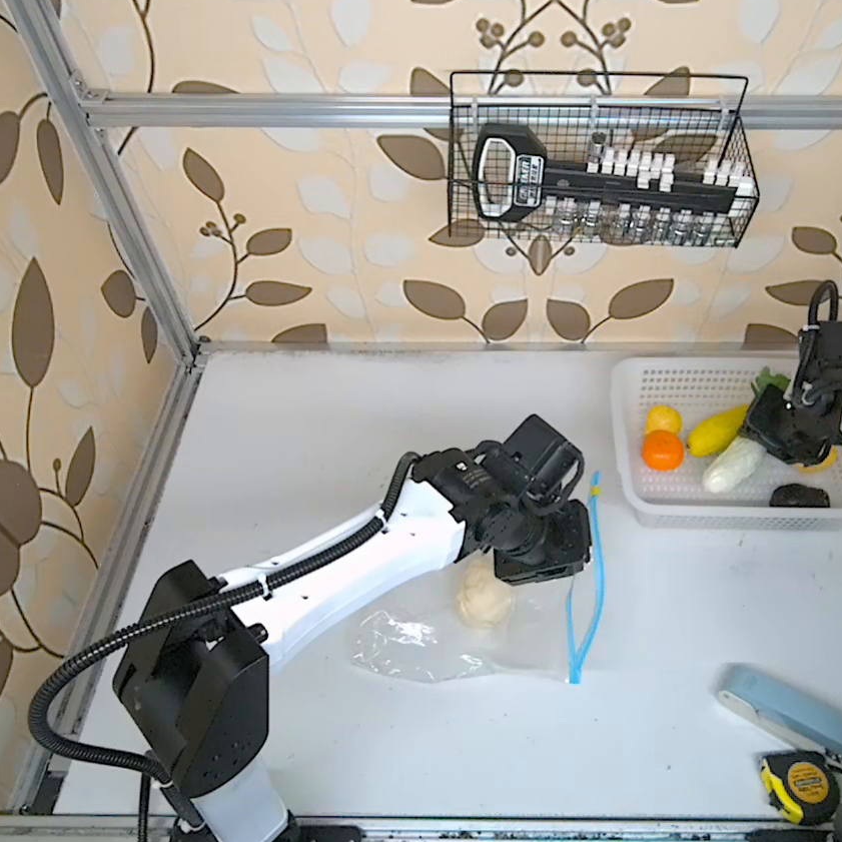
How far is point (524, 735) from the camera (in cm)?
83.8
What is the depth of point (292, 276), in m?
1.157
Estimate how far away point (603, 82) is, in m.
0.923
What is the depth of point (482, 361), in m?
1.224
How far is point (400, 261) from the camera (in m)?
1.139
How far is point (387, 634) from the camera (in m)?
0.901
